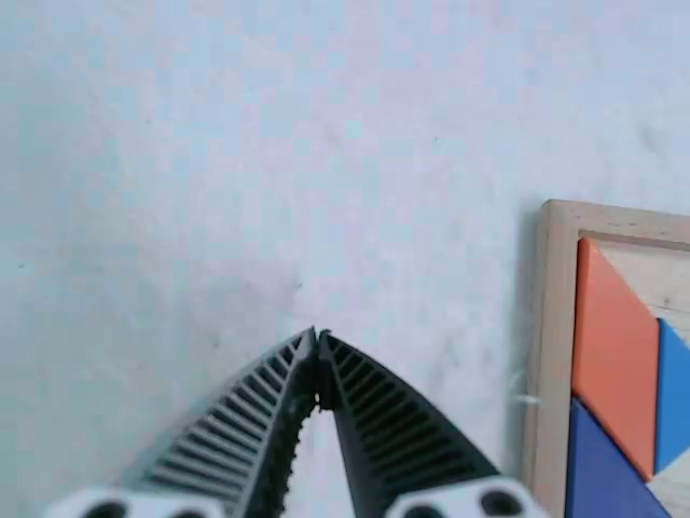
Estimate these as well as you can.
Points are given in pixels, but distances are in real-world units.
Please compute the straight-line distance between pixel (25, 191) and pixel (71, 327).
51 millimetres

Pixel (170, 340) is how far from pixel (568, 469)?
128 millimetres

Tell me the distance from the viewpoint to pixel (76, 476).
146 millimetres

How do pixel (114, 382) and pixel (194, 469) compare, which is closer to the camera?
pixel (194, 469)

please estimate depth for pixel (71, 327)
156 millimetres

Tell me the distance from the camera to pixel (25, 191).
166 millimetres

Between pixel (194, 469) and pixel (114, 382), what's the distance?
83 millimetres

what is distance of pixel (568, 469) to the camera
145 millimetres

